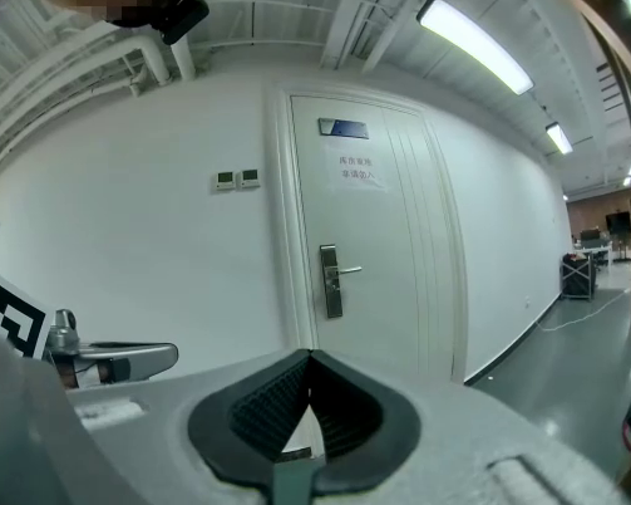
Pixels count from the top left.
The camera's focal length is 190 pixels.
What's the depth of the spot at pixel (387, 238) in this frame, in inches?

36.1

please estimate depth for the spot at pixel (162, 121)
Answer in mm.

694

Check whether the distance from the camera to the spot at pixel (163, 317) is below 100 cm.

Yes.

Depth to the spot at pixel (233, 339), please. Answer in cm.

71.1

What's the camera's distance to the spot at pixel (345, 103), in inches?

37.1

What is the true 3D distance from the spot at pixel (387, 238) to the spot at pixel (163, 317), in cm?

108.7

